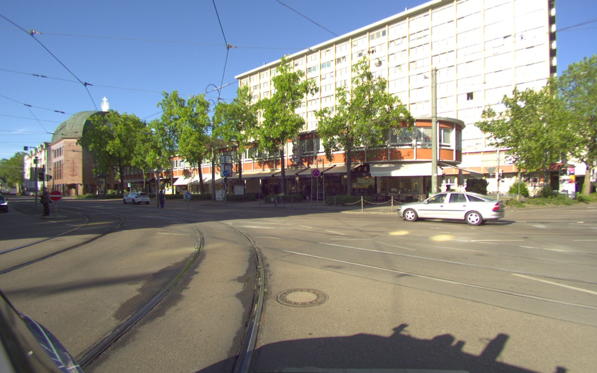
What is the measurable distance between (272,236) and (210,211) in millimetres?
28576

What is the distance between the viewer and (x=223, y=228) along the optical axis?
19098 mm

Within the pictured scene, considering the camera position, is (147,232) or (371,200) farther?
(371,200)

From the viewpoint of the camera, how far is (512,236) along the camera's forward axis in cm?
1285

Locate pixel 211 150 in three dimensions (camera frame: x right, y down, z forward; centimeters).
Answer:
(-1152, -474, 4366)

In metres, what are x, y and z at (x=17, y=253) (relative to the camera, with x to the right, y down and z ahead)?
(-11.21, 2.69, 12.59)

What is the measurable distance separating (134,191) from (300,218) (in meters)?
60.3

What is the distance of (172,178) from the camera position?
5245 centimetres

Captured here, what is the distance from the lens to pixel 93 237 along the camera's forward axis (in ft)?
55.2

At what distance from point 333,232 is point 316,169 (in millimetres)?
20263

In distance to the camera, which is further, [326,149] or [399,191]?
[399,191]

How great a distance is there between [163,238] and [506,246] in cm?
1457

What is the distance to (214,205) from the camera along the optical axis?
4557 cm

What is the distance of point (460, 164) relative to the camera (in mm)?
32444

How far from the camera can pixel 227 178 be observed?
3528 centimetres

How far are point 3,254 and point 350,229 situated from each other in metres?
15.6

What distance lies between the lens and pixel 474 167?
54975 millimetres

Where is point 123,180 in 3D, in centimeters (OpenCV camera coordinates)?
(-4193, -112, 7629)

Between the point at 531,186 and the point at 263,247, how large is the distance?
56.6 metres

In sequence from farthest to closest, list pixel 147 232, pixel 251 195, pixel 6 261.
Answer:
pixel 251 195 > pixel 147 232 > pixel 6 261

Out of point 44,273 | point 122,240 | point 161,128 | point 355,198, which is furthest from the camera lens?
point 161,128

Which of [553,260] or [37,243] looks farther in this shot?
[37,243]

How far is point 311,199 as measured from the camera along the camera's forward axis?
38660 millimetres
